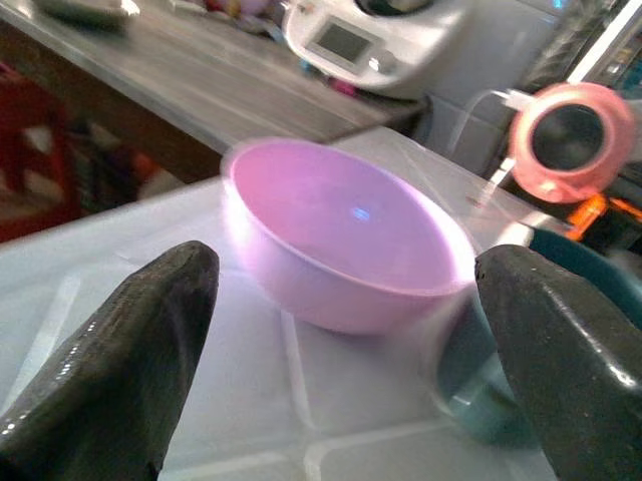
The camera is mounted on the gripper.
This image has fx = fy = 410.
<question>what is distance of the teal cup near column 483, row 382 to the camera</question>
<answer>approx. 182 millimetres</answer>
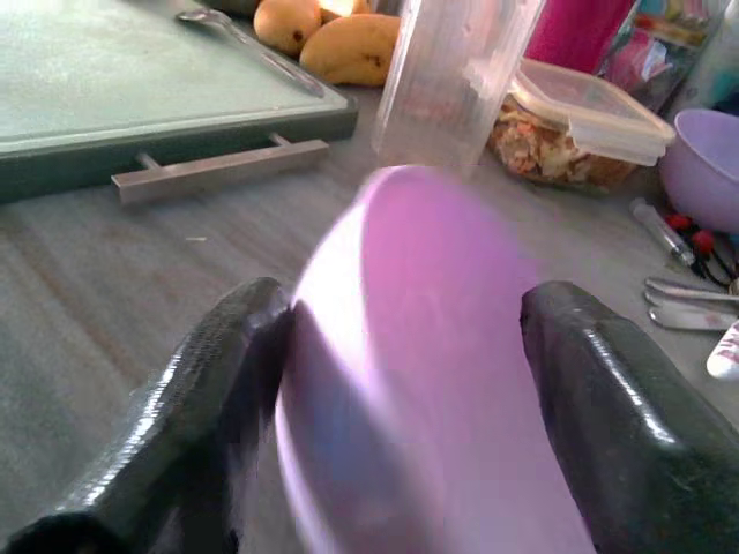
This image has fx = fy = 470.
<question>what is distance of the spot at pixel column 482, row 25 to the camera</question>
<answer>approx. 272 millimetres</answer>
